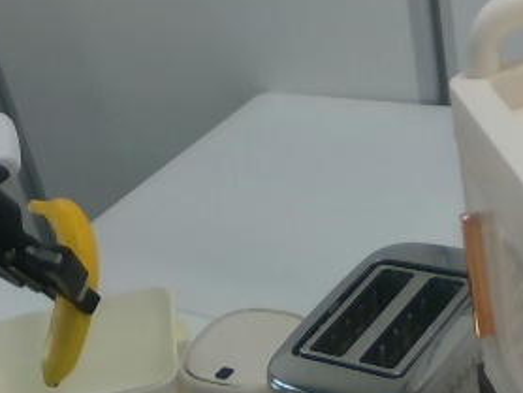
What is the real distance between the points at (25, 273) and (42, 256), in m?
0.03
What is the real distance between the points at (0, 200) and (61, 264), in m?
0.08
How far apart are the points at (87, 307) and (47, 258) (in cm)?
9.6
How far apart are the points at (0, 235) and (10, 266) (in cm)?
4.4
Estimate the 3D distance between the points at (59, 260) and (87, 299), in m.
0.09
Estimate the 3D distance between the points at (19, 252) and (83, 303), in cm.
10.0
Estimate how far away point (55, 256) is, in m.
1.01
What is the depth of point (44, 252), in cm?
101.5
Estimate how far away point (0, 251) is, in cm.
100.0
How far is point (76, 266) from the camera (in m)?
1.03
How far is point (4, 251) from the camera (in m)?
1.00
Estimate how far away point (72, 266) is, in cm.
102.8
